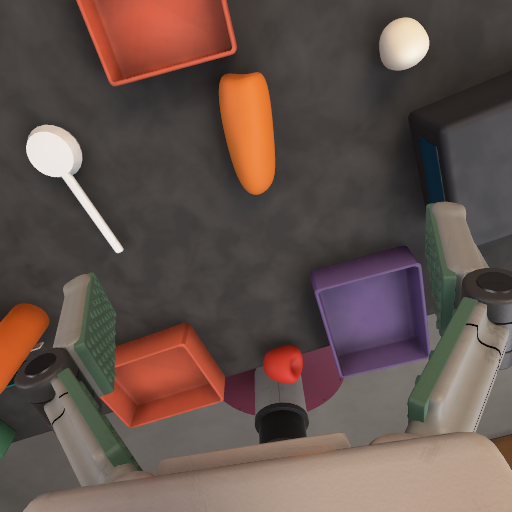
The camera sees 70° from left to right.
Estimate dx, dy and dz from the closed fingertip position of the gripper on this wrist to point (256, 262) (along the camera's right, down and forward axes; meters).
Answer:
(-0.001, 0.006, 0.360)

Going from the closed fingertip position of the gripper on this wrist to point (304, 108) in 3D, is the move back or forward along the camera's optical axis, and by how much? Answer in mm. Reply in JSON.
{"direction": "forward", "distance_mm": 257}

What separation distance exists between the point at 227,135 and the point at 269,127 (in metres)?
0.046

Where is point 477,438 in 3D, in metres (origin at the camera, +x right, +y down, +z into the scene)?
(0.033, 0.027, 0.054)

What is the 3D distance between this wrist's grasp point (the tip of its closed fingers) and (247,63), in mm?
312

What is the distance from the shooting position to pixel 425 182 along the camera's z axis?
43.5cm

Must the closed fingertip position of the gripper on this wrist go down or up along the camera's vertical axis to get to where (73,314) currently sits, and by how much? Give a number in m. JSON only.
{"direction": "down", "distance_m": 0.018}

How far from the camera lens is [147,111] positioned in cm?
41.4

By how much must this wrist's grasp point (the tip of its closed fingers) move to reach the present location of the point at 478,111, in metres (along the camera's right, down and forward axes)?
(0.205, -0.137, 0.182)

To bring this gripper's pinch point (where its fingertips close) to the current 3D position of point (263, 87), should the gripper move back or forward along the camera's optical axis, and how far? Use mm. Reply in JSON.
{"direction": "forward", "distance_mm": 212}

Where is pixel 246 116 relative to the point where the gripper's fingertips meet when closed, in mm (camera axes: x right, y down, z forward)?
(-11, -144, 213)

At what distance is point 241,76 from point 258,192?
0.394ft

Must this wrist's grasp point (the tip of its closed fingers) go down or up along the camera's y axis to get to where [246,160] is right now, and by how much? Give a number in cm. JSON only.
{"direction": "up", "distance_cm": 10.5}

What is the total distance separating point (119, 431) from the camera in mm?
1837

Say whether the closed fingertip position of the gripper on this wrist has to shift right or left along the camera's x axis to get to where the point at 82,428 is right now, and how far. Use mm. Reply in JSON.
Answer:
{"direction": "left", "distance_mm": 43}

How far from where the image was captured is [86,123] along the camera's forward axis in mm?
419

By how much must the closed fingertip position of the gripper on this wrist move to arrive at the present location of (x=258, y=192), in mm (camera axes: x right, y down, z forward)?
(1, -75, 260)

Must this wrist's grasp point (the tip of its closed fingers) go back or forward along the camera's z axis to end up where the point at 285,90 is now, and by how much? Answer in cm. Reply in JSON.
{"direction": "forward", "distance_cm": 24.7}

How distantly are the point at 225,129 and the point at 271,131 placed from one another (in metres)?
0.049

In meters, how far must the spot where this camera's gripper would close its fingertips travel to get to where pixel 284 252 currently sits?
0.355
